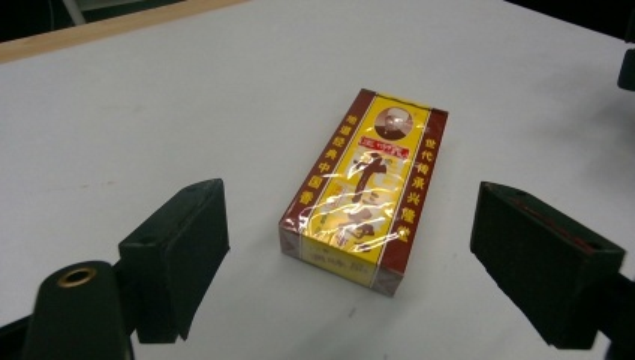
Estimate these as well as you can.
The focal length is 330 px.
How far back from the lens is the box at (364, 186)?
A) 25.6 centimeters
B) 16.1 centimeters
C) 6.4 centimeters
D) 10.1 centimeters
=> B) 16.1 centimeters
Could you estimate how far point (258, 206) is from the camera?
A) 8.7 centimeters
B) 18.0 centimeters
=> B) 18.0 centimeters
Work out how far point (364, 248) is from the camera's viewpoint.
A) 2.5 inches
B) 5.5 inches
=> B) 5.5 inches
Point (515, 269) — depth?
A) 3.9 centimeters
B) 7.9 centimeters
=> B) 7.9 centimeters
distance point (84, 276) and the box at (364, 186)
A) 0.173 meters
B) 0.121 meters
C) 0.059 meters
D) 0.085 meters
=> B) 0.121 meters
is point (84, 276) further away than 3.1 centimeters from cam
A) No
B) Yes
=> B) Yes
